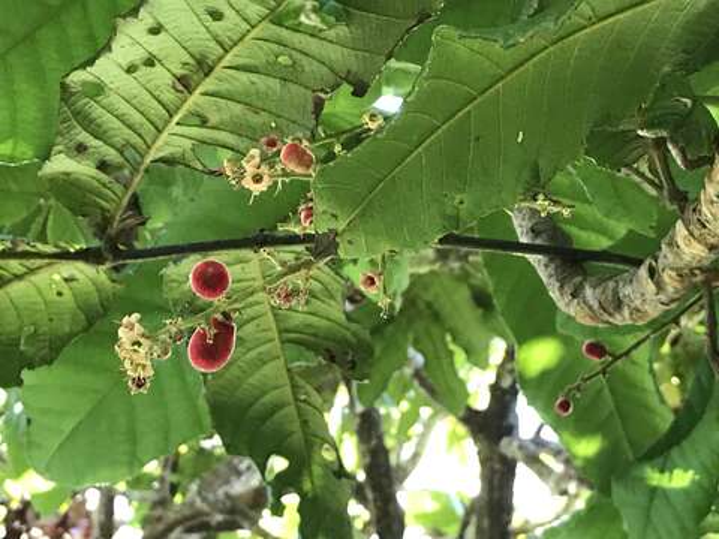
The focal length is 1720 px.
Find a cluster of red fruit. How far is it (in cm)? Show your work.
Pixel: (220, 325)
Edges: (211, 261), (211, 372)
Size in pixels = 372 - 261 = 111 px
Actual size ≈ 2.7 cm
Distance from the camera = focal length · actual size / size in pixels = 1720 · 2.7 / 111 = 41.8 cm
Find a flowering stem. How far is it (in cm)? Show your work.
Pixel: (629, 349)
Edges: (565, 396), (703, 297)
Size in pixels = √((703 - 565)² + (396 - 297)²) = 170 px
Actual size ≈ 5.2 cm
Distance from the camera = focal length · actual size / size in pixels = 1720 · 5.2 / 170 = 52.6 cm
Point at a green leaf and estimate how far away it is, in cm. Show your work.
Pixel: (105, 404)
Edges: (48, 478), (161, 286)
Size in pixels = √((161 - 48)² + (478 - 286)²) = 223 px
Actual size ≈ 6.9 cm
Distance from the camera = focal length · actual size / size in pixels = 1720 · 6.9 / 223 = 53.2 cm
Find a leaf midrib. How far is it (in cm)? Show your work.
Pixel: (282, 357)
Edges: (255, 255), (312, 479)
Size in pixels = √((312 - 255)² + (479 - 255)²) = 231 px
Actual size ≈ 6.4 cm
Distance from the camera = focal length · actual size / size in pixels = 1720 · 6.4 / 231 = 47.7 cm
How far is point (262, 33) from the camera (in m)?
0.383
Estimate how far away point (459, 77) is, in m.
0.373
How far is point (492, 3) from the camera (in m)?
0.461
